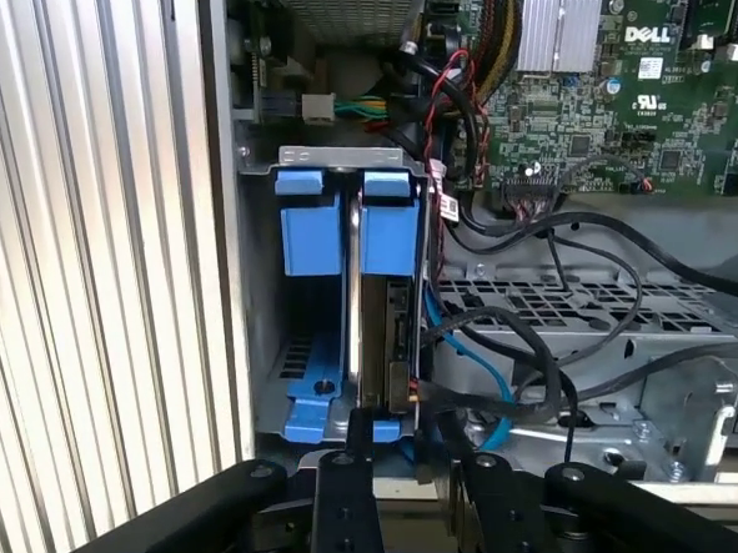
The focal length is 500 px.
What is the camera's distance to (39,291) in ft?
1.139

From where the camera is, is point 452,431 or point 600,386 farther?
point 600,386

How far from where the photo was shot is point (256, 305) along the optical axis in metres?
0.217

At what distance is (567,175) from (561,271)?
63 millimetres

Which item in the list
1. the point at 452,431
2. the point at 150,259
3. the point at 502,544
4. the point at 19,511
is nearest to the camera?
the point at 502,544

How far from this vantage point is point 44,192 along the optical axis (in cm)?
32.8

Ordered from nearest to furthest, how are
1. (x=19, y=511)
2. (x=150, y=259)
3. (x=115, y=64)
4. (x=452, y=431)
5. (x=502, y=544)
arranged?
(x=502, y=544), (x=452, y=431), (x=115, y=64), (x=150, y=259), (x=19, y=511)

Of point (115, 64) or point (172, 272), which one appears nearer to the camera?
point (115, 64)

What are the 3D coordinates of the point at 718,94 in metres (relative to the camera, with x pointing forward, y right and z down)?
(0.301, 0.213, -0.111)

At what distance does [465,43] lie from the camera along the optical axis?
0.284m

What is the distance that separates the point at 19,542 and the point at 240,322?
39.4cm

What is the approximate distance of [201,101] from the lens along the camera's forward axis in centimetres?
31.6

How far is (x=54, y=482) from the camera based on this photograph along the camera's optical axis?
1.284ft

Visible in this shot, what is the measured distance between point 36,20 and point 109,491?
34.3cm

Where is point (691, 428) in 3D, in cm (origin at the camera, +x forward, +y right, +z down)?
(22.6, 14.8, 7.0)

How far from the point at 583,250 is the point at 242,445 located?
26.1cm

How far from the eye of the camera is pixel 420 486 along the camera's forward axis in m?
0.203

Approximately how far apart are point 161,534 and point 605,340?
0.240 metres

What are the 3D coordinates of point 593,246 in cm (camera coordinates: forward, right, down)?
(34.3, 15.6, -2.1)

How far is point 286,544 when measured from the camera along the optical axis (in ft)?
0.321

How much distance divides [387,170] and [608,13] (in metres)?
0.206

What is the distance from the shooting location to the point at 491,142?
1.012ft

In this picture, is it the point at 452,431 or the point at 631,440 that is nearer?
the point at 452,431
